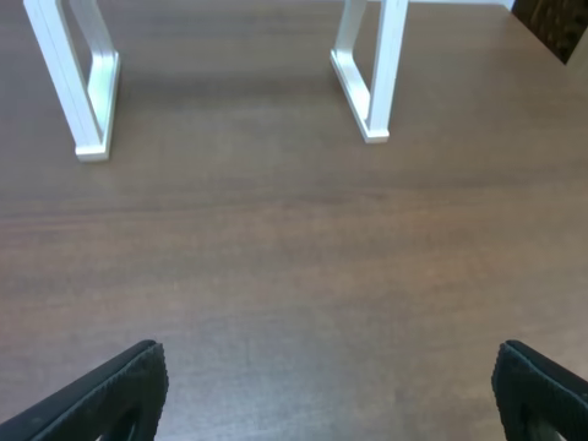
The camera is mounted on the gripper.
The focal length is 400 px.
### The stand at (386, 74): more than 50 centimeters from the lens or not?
no

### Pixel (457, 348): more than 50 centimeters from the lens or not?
no

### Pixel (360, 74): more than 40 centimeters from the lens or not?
yes

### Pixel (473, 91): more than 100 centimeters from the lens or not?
no

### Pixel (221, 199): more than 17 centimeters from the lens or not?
yes

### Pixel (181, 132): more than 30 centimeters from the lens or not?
yes

